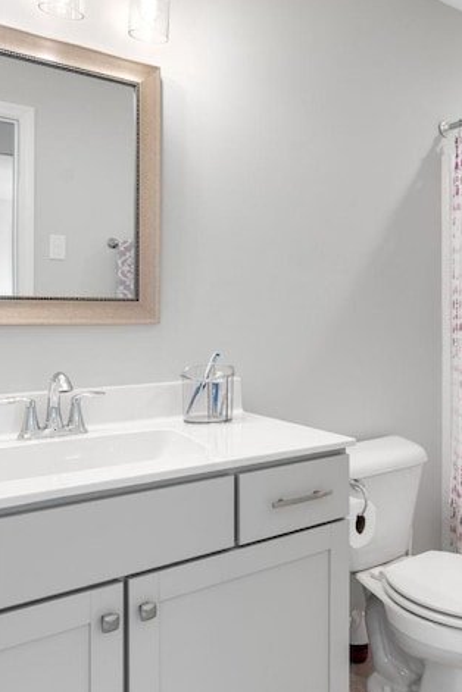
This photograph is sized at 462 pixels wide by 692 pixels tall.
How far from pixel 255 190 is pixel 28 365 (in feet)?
2.68

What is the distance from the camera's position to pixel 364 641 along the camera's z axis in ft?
6.98

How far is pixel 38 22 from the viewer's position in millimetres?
1705

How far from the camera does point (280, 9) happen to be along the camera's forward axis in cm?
207

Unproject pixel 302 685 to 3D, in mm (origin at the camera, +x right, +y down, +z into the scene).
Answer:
(155, 747, 1380)

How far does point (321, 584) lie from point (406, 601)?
444mm

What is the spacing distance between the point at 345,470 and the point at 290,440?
14cm

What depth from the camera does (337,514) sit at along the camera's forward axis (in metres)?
1.45

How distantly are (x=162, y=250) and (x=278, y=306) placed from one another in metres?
0.40

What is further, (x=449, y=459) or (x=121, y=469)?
(x=449, y=459)

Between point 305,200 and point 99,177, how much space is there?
2.12 ft

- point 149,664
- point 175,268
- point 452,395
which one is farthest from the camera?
point 452,395

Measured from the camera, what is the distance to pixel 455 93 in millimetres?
2466

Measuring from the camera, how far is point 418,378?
2366 millimetres

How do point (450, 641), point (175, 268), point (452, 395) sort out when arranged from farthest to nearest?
point (452, 395) → point (175, 268) → point (450, 641)

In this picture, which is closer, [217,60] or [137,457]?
[137,457]

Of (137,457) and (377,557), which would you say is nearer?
(137,457)

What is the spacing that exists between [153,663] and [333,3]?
1.97 m

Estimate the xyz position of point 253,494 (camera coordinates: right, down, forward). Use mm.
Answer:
(49, 302, 1322)

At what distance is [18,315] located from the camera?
1650mm

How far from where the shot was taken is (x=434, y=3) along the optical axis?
95.4 inches

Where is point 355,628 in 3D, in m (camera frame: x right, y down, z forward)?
(0.42, 0.95, 2.12)

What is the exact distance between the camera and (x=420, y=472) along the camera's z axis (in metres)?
2.10
